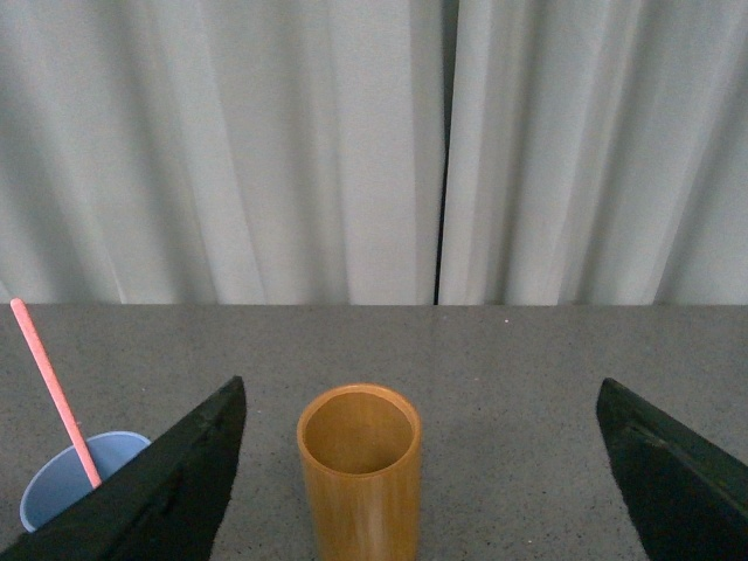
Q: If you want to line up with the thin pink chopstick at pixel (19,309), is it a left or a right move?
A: Pretty sure it's left.
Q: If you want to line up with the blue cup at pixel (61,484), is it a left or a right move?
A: Pretty sure it's left.
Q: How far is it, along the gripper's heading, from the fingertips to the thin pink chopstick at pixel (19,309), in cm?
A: Estimated 16.5 cm.
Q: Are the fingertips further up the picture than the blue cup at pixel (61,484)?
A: Yes.
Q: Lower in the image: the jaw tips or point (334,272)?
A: In the image, the jaw tips appear lower than point (334,272).
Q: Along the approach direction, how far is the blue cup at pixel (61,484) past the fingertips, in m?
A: Looks like 0.133 m.
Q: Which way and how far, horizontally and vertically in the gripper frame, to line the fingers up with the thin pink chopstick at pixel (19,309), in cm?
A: Go 23.0 cm left and 8.6 cm down.
